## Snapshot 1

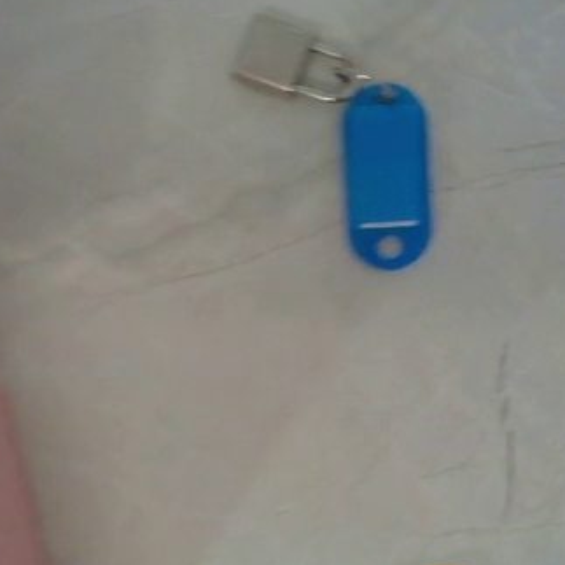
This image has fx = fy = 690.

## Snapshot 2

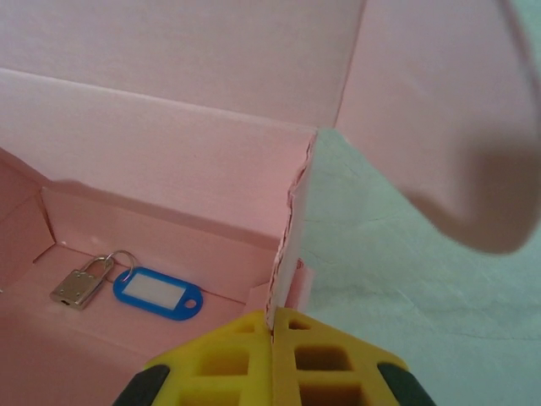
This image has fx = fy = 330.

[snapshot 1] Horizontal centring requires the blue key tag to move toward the left.
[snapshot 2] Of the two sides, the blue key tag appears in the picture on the left.
